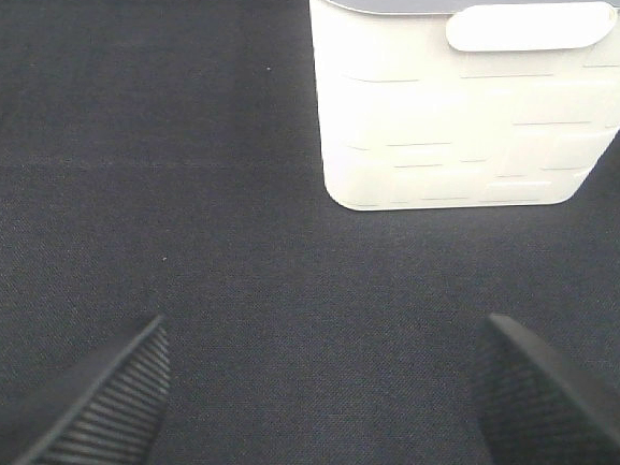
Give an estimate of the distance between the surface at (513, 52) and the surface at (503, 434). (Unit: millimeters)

Best guess: 242 millimetres.

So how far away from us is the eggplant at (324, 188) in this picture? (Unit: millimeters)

I can't spot any eggplant.

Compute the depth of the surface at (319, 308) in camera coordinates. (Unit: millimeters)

375 millimetres, roughly.

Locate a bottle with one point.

I can't tell, because I don't see any bottle.

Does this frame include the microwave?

nope

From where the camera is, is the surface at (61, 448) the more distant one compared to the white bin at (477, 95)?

nope

